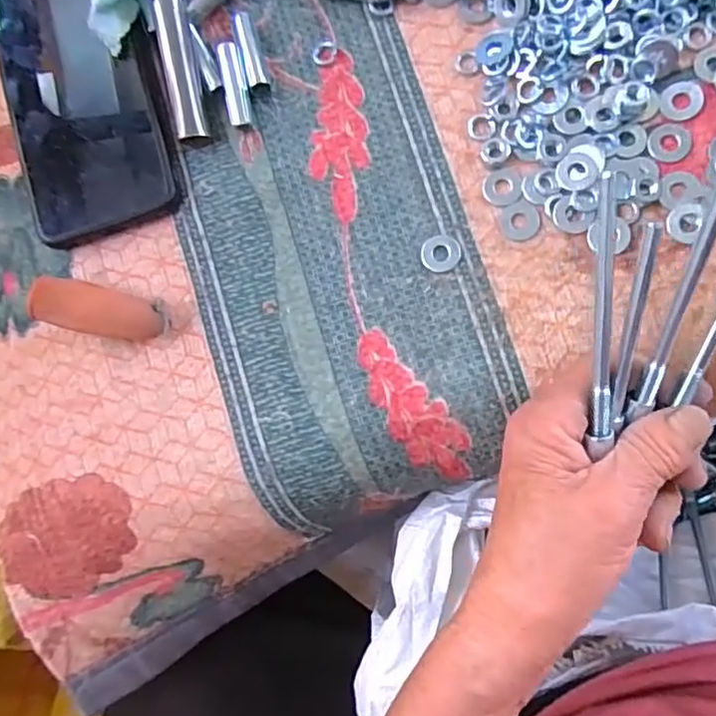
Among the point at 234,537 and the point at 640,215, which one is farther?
the point at 234,537

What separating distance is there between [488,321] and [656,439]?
9.1cm

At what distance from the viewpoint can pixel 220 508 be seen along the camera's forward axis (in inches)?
11.91

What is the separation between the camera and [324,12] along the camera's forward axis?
31.8 cm

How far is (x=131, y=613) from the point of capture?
333 mm

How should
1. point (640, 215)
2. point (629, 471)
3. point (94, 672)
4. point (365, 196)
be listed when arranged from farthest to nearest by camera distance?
point (94, 672) → point (365, 196) → point (640, 215) → point (629, 471)

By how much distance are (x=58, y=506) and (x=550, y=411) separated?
0.251 m

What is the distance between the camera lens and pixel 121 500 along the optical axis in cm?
30.9

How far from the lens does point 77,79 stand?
12.50 inches

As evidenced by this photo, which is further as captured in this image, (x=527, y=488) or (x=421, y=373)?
(x=421, y=373)

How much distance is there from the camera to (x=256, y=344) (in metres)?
0.304

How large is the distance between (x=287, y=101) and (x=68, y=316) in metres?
0.155

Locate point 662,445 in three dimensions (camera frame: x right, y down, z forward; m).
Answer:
(0.115, 0.033, 0.224)

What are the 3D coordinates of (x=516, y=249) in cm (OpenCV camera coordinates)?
(7.5, -5.2, 28.6)

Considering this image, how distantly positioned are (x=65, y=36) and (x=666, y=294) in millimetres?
326

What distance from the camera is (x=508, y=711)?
0.753ft

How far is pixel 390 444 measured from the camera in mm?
291

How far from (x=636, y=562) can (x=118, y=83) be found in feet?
1.358

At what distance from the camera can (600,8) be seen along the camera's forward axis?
0.275 meters

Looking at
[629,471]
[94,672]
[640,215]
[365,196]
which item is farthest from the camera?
[94,672]

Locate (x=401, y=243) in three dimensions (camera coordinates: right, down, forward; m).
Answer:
(0.022, -0.056, 0.298)

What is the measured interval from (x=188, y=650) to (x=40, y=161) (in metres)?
0.278

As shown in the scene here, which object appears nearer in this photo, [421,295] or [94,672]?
[421,295]
